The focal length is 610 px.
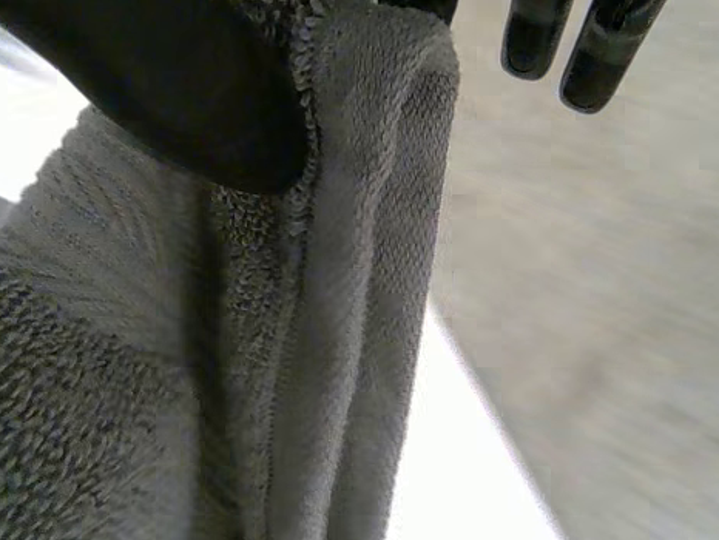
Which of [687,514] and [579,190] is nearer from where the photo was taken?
[687,514]

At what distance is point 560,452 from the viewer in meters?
0.596

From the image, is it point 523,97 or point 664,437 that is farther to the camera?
point 523,97

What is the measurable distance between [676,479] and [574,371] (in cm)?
12.3

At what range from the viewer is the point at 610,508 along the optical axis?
22.18 inches

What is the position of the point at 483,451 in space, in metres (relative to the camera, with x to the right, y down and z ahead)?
(0.113, 0.165, 0.565)

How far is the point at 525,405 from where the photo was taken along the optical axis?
0.624 metres

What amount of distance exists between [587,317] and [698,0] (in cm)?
33.6

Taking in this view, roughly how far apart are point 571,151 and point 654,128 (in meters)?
0.082

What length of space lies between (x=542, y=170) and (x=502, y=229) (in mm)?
76

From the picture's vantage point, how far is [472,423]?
1.925 ft

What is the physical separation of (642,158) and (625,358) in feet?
0.650

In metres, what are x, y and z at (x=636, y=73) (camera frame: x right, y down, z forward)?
(0.286, -0.203, 0.619)

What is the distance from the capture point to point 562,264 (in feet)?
2.061

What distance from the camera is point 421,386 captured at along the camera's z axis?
1.791 feet

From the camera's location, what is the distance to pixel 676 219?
57.5 cm

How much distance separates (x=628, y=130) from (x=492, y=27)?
0.221 m

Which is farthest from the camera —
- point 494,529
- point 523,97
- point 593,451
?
point 523,97

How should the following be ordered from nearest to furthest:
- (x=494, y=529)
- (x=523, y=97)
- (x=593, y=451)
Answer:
(x=494, y=529)
(x=593, y=451)
(x=523, y=97)

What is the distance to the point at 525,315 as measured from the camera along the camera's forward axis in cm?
64.1

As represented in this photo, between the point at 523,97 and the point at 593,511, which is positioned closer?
the point at 593,511

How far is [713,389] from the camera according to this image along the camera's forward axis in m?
0.534

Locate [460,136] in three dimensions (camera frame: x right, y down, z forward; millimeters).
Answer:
(121, -161, 725)
